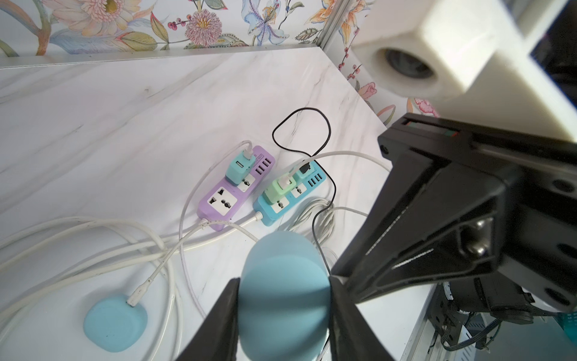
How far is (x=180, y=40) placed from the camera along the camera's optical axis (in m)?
0.47

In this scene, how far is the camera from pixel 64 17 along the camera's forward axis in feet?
1.10

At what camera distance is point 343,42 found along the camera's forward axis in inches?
28.93

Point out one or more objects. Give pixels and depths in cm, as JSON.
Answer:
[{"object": "white marble table", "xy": [124, 124], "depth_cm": 33.7}]

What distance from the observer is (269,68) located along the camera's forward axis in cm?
56.4

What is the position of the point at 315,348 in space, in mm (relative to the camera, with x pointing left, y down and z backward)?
(-12, 64, -80)

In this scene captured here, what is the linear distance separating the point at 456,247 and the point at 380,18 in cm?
10.9

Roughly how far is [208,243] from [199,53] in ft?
1.43

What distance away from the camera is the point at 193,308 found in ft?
0.86

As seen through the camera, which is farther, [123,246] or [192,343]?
[123,246]

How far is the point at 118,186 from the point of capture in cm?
29.3

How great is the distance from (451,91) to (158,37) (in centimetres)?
56.6

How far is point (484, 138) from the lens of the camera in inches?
3.70

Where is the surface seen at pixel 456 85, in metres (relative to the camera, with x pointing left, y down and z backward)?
(-0.049, -0.024, -0.058)

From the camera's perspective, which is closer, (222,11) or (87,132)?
(87,132)

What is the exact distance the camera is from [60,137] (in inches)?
11.54

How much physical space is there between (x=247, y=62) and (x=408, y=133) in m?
0.52

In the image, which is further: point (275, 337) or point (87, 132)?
point (87, 132)
